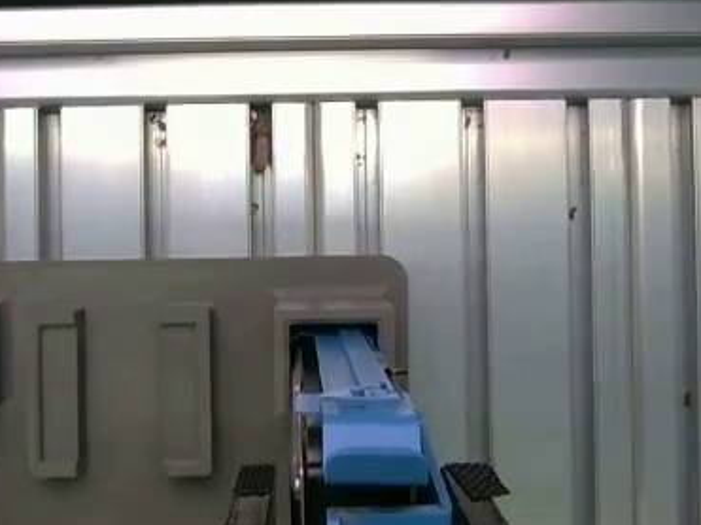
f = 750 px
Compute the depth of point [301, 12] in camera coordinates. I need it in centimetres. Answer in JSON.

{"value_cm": 27.4}

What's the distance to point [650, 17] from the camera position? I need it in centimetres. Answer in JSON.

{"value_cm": 27.9}

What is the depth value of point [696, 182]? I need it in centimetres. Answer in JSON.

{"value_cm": 28.6}

